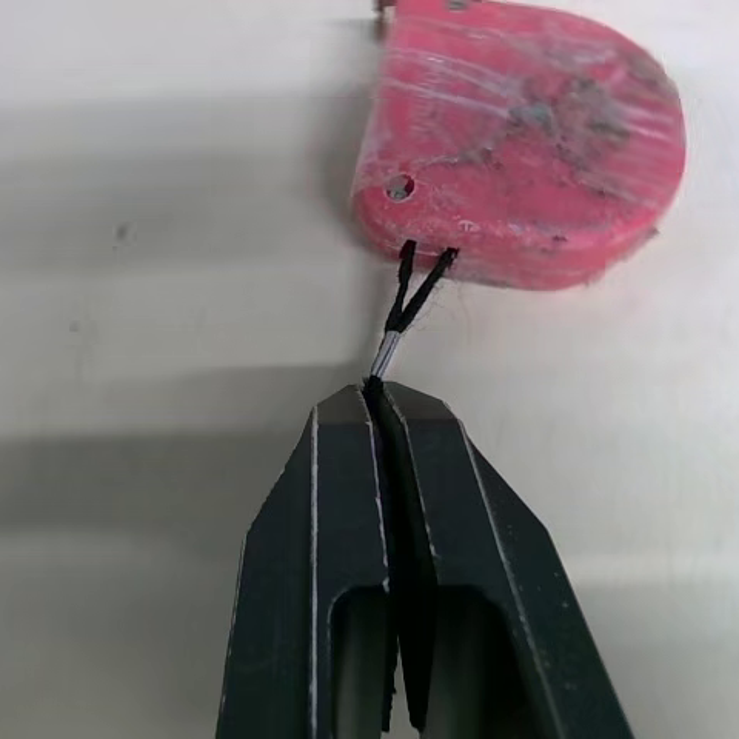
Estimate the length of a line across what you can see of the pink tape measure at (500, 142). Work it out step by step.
Real size ≈ 5.7 cm
Edges: (371, 112), (678, 184)
Size in the image = sqrt((678 - 371)^2 + (184 - 112)^2) = 315 px
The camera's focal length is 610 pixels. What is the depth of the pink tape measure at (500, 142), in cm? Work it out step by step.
Depth = focal length * real size / size in the image = 610 * 5.7 / 315 = 11.0 cm
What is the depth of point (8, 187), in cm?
12.5
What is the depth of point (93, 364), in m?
0.110
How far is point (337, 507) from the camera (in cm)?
6.5
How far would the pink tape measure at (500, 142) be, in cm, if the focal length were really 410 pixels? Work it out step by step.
Depth = focal length * real size / size in the image = 410 * 5.7 / 315 = 7.4 cm
